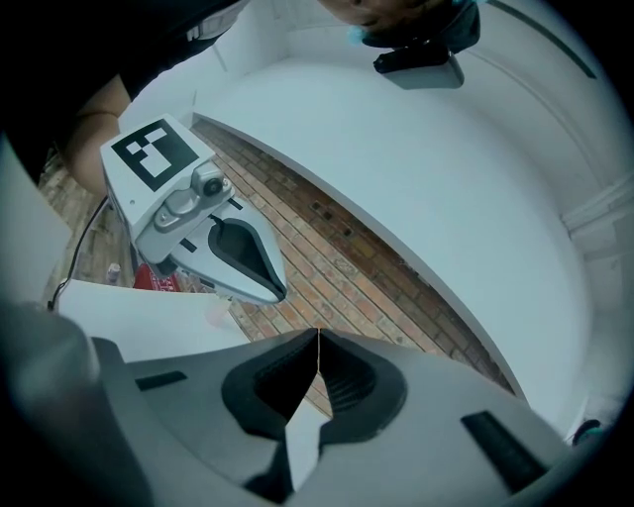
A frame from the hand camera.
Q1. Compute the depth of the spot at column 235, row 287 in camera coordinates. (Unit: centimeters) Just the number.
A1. 11.6

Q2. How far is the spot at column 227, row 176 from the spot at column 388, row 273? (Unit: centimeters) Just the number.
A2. 106.8

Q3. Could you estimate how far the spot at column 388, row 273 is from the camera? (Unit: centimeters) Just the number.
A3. 55.0

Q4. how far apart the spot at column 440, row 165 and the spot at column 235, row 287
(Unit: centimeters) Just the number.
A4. 80.6

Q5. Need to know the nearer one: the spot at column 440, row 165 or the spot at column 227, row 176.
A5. spot at column 440, row 165

